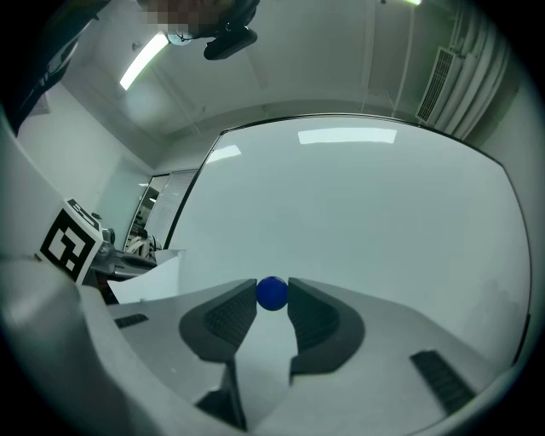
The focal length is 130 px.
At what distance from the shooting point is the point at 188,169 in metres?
1.860

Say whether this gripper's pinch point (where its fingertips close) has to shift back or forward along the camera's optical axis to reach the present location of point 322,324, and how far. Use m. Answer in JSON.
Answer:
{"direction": "back", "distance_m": 0.051}

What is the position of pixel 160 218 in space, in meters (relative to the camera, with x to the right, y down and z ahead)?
(-1.763, 0.038, 1.634)

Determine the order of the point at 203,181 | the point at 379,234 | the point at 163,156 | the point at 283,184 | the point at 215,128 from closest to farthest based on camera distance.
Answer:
the point at 379,234 < the point at 283,184 < the point at 203,181 < the point at 215,128 < the point at 163,156

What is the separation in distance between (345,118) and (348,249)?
1.058 feet

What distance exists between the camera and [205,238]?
23.0cm

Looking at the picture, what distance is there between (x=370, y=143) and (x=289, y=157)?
0.178 m

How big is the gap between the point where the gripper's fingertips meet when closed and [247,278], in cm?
8.5

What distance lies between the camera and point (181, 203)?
0.302 metres

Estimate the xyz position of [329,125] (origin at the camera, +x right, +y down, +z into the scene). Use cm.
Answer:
(13.6, -22.0, 26.1)

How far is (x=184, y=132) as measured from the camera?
2.170 metres

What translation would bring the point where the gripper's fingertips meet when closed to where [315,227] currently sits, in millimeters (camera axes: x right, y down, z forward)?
(68, -36, 74)

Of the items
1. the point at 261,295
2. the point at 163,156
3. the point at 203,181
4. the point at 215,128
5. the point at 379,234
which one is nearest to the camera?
the point at 261,295

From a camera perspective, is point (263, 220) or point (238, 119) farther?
point (238, 119)

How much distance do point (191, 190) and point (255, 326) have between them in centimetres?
34.1

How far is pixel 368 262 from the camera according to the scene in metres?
0.140

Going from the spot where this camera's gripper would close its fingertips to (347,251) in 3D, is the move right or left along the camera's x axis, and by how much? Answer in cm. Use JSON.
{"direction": "right", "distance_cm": 10.6}

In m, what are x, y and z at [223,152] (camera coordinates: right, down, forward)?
(-0.144, -0.186, 0.337)

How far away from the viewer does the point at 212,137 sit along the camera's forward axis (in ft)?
6.711

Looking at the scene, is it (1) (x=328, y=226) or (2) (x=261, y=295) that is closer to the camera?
(2) (x=261, y=295)

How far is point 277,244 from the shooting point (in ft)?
0.607

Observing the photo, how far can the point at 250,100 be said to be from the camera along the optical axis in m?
1.543

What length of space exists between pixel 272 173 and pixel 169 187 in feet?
8.096

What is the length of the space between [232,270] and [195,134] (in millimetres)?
3167

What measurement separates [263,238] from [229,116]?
2544 mm

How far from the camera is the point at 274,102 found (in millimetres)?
1539

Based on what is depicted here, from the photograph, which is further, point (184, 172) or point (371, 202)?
point (184, 172)
